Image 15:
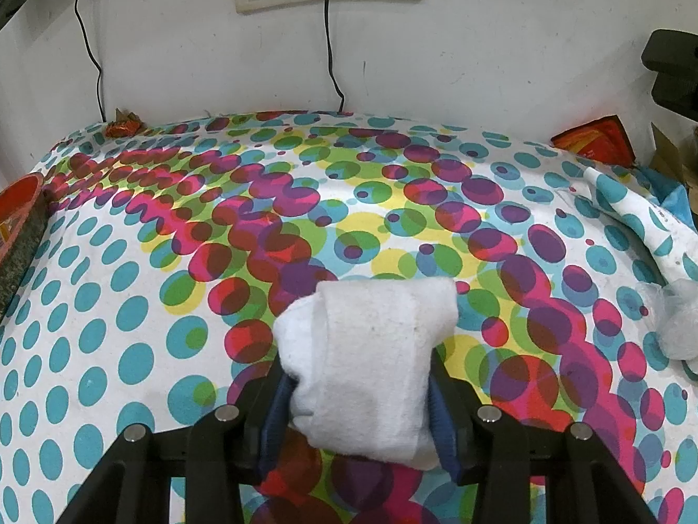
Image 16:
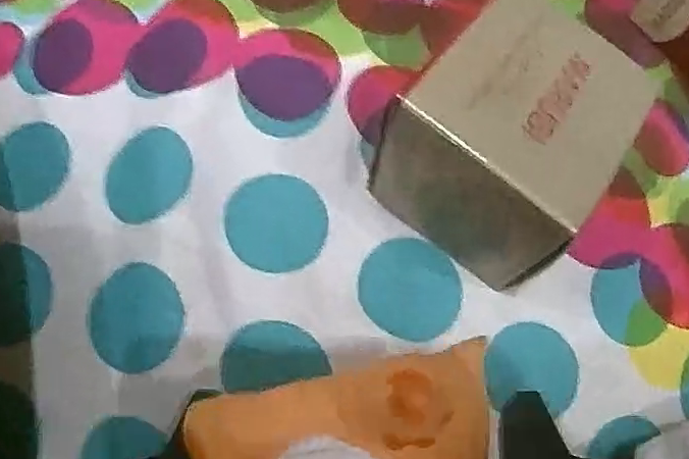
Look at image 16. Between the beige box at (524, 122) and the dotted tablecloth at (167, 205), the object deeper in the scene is the dotted tablecloth.
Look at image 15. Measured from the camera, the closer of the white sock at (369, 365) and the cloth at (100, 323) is the white sock.
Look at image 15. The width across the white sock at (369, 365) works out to 4.7 centimeters.
